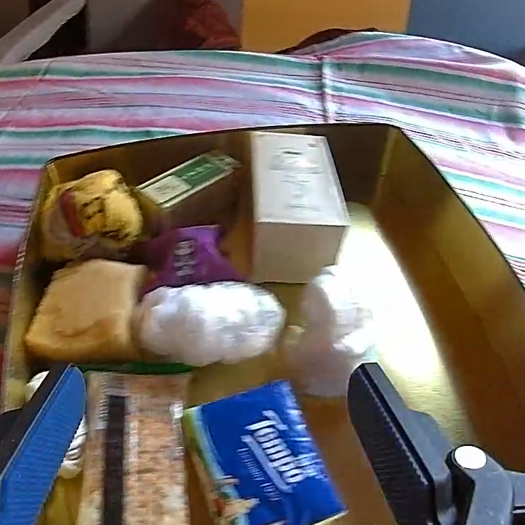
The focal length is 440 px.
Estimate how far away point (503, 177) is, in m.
0.375
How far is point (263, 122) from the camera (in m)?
0.413
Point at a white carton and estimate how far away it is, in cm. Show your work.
Location: (298, 199)
Endpoints: (253, 207), (346, 208)
Size in the image = sqrt((346 - 253)^2 + (208 - 207)^2) = 93 px
Real size ≈ 5.4 cm
Depth = focal length * real size / size in the image = 440 * 5.4 / 93 = 25.5 cm
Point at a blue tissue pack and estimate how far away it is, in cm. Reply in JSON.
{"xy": [266, 485], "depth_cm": 16.6}
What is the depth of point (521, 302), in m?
0.206
